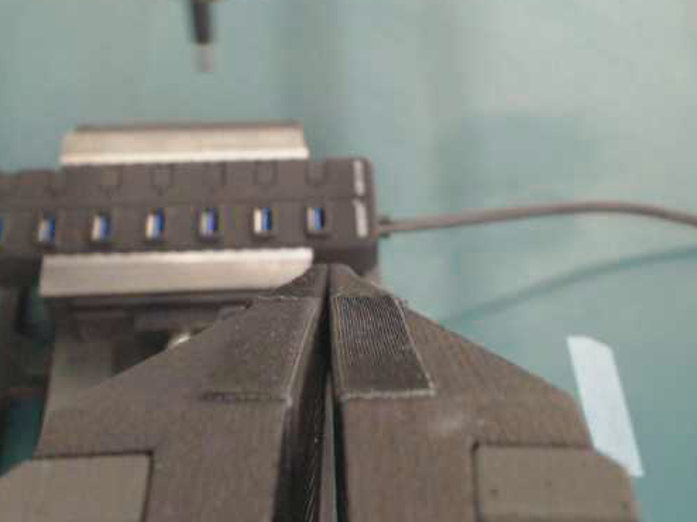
> is the spot at pixel (x=40, y=62) more distant from the lens than the fixed hub seen at (x=168, y=225)
(yes/no)
yes
> Is the spot at pixel (x=659, y=157) in excess of 0.3 m from the lens? (yes/no)
yes
> Is the distance from the camera to the spot at pixel (x=40, y=3) greater than the distance to the spot at pixel (x=686, y=301)? (yes/no)
yes
> Measure the spot at pixel (x=40, y=3) to the fixed hub seen at (x=168, y=225), straight line.
Looks like 0.232 m.
> The spot at pixel (x=333, y=188) vs the spot at pixel (x=445, y=31): is the first one farther from the camera? (yes/no)
no
> Could you estimate how far the spot at pixel (x=391, y=257) is from the camera?
Roughly 0.417 m.
> Checking: how far is the spot at pixel (x=445, y=31) from the spot at pixel (x=391, y=257)?
Somewhere around 0.159 m.
